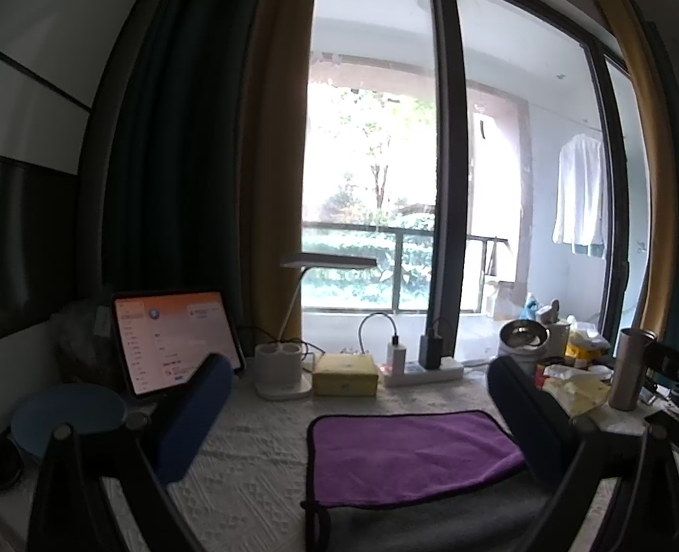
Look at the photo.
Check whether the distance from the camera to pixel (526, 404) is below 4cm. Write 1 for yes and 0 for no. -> 0
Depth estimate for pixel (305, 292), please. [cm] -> Roughly 79.2cm.
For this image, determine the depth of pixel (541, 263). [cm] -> Roughly 93.5cm.
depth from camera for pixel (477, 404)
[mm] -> Roughly 497mm.
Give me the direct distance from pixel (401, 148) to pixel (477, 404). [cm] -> Roughly 66.2cm.
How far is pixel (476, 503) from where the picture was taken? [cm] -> Roughly 24.7cm.
